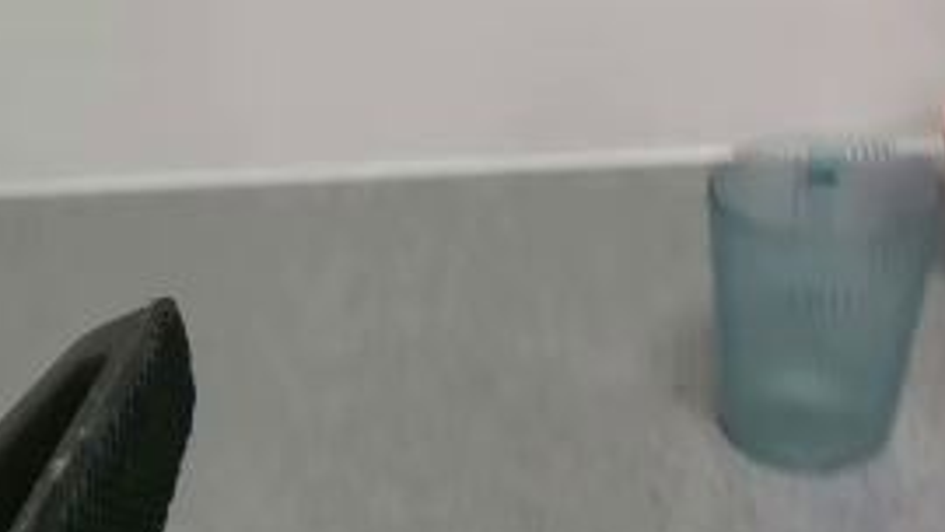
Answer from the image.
### For the translucent blue-green ribbed plastic cup @ (x=785, y=334) to end up horizontally centred in the image, which way sideways does it need to move?
left

### Looking at this image, is the translucent blue-green ribbed plastic cup @ (x=785, y=334) narrow enough for a gripper whose fingers open to 50 millimetres? Write 1 for yes and 0 for no.
0

